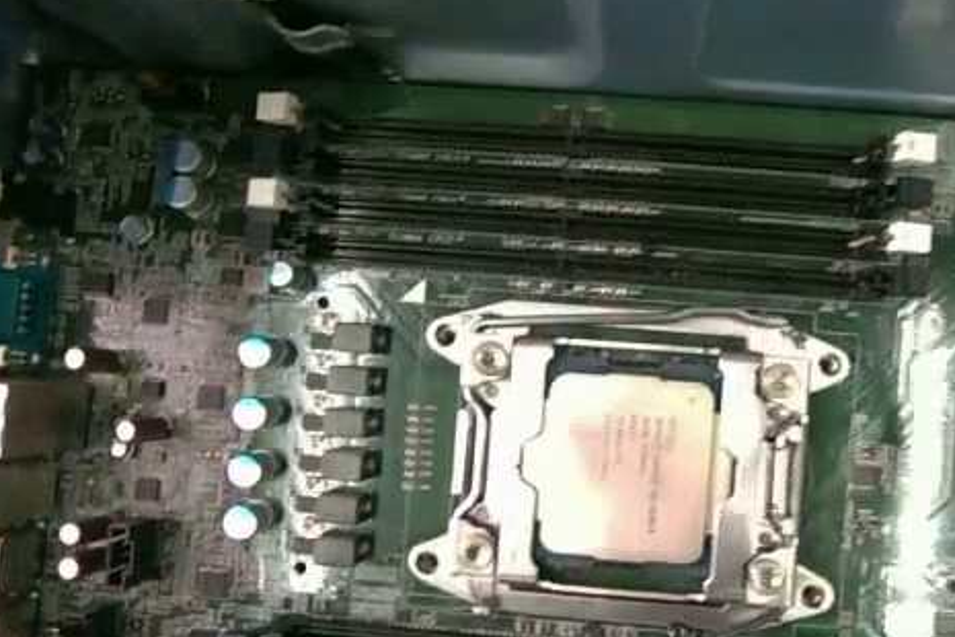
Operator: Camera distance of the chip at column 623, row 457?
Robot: About 19.3 centimetres from the camera.
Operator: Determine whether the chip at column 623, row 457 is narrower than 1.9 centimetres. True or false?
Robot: False
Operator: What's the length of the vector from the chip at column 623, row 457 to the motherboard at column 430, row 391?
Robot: Around 5.1 centimetres.
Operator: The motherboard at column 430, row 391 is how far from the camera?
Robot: 20.3 centimetres or so.
